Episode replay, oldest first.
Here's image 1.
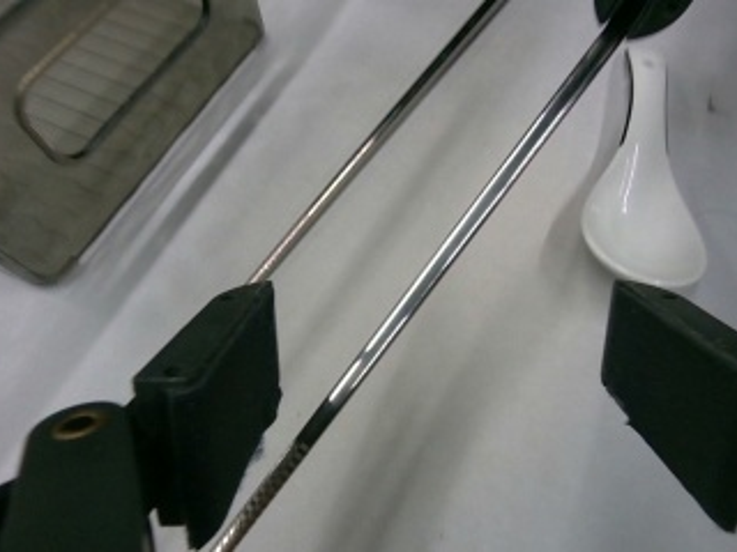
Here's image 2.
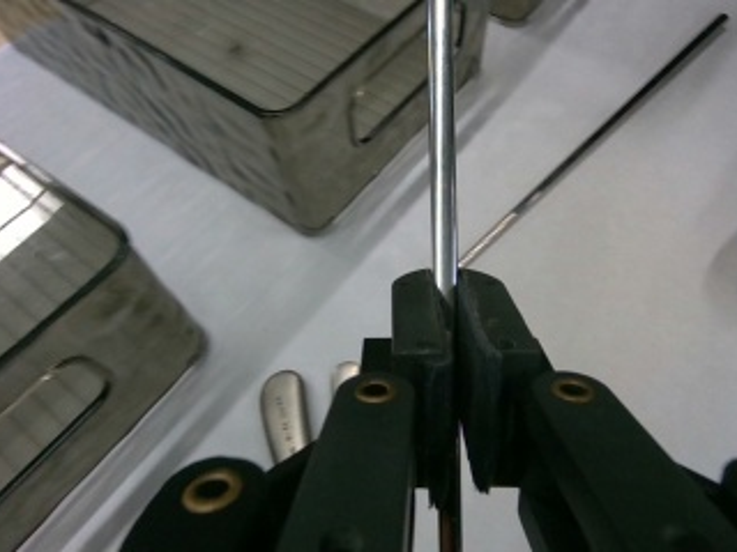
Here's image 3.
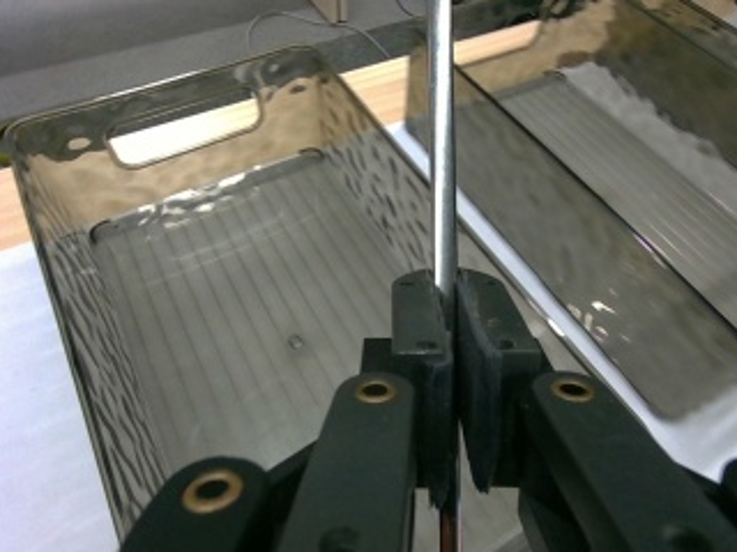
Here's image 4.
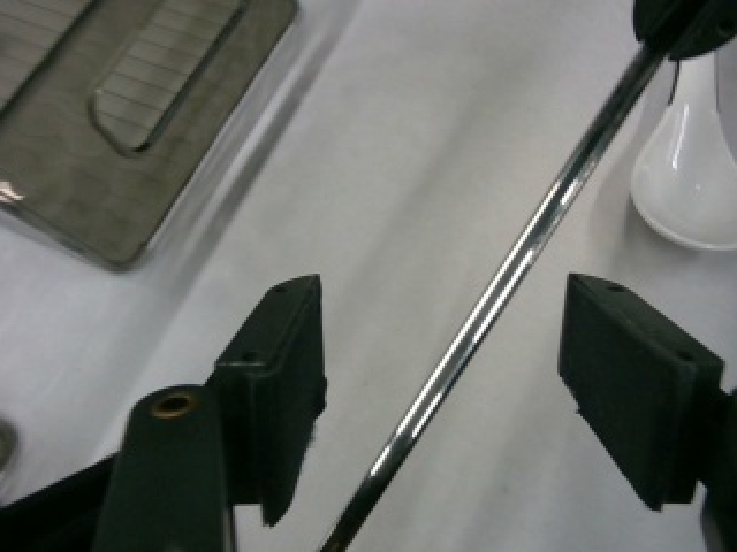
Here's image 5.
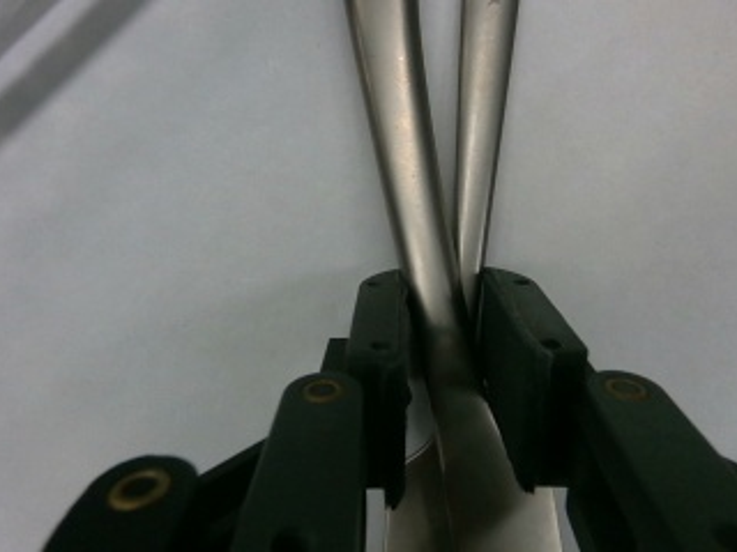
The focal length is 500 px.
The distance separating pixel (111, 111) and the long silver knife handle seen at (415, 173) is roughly 7.0 centimetres.
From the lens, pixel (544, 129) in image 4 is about 19.9 centimetres away.
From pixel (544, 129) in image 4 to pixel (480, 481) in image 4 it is 13.7 centimetres.
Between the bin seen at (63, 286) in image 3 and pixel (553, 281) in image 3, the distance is 22.8 centimetres.
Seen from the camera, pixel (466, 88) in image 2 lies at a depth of 27.7 centimetres.
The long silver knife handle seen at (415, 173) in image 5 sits 8.9 centimetres from the camera.
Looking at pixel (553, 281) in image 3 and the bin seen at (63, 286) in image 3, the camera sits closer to the bin seen at (63, 286) in image 3.
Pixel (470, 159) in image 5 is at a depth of 9.7 centimetres.
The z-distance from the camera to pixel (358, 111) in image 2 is 20.4 centimetres.
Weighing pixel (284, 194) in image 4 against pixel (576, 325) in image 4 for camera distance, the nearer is pixel (576, 325) in image 4.
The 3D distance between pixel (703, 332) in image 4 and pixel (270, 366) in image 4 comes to 15.9 centimetres.
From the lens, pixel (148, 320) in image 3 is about 26.4 centimetres away.
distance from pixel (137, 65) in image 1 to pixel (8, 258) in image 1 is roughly 7.6 centimetres
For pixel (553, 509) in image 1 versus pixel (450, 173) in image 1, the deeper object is pixel (450, 173) in image 1.
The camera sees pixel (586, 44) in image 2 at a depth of 28.8 centimetres.
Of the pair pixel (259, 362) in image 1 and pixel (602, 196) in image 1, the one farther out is pixel (602, 196) in image 1.
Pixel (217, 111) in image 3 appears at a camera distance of 28.5 centimetres.
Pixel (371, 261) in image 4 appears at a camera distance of 18.7 centimetres.
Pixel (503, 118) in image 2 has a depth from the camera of 26.4 centimetres.
